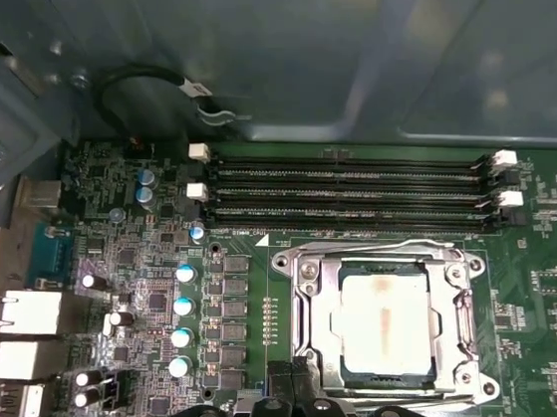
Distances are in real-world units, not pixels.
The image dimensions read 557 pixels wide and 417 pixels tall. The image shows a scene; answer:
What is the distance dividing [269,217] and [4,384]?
0.133 metres

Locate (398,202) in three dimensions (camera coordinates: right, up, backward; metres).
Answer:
(0.059, 0.003, -0.199)

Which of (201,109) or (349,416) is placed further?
(201,109)

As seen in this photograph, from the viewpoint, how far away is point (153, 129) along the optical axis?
0.647 ft

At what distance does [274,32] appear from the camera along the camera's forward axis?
13.7cm

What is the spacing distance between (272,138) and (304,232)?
5.3 centimetres

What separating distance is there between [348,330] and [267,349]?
0.037m

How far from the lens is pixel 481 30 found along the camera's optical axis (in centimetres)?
13.4

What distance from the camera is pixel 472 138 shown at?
205mm

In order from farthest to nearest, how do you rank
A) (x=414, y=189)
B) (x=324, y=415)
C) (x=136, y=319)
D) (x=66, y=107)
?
(x=414, y=189)
(x=136, y=319)
(x=66, y=107)
(x=324, y=415)

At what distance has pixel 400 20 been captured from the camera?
0.130m

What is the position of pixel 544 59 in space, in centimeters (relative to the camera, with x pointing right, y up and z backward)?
(9.7, 5.4, -14.8)

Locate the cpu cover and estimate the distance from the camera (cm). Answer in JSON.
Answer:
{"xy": [462, 319], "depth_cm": 18.0}

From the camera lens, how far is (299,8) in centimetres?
12.6

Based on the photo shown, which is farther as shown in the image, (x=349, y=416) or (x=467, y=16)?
(x=467, y=16)

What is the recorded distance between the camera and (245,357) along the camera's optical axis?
177 mm

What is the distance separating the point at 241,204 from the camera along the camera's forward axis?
0.195 m

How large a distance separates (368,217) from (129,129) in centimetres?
12.6
